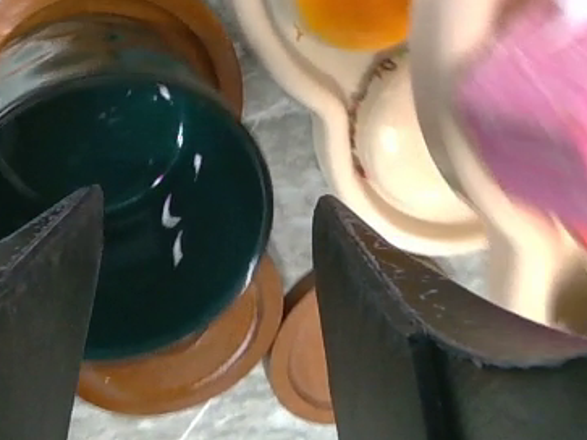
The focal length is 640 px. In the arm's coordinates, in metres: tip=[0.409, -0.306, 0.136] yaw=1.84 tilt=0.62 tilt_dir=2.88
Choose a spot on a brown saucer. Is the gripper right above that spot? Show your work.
Brown saucer: at (178, 377)
Going straight down, the gripper lands at: (130, 93)
Error right in the image ≈ 0.019 m
Error up in the image ≈ -0.150 m
Image right, in the arm's axes = (cos(yaw), sin(yaw)) = (cos(1.84), sin(1.84)) = (-0.266, 0.964)
Image up, in the arm's axes = (-sin(yaw), cos(yaw)) = (-0.964, -0.266)
Move = error right · image right + error up · image up = 0.019 · (-0.266, 0.964) + (-0.150) · (-0.964, -0.266) = (0.140, 0.058) m
Target = tip + move = (0.409, -0.306) + (0.140, 0.058) = (0.549, -0.248) m
Length of the move = √(0.140² + 0.058²) = 0.152 m
Lined up (within 0.02 m)? 0.152 ≥ 0.02, so no
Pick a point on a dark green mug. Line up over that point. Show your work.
Dark green mug: at (84, 102)
Going straight down, the gripper lands at: (130, 93)
Error right in the image ≈ -0.017 m
Error up in the image ≈ -0.004 m
Image right, in the arm's axes = (cos(yaw), sin(yaw)) = (cos(1.84), sin(1.84)) = (-0.266, 0.964)
Image up, in the arm's axes = (-sin(yaw), cos(yaw)) = (-0.964, -0.266)
Move = error right · image right + error up · image up = -0.017 · (-0.266, 0.964) + (-0.004) · (-0.964, -0.266) = (0.008, -0.015) m
Target = tip + move = (0.409, -0.306) + (0.008, -0.015) = (0.417, -0.321) m
Length of the move = √(0.008² + (-0.015)²) = 0.017 m
Already lined up (within 0.02 m)? 0.017 < 0.02, so yes
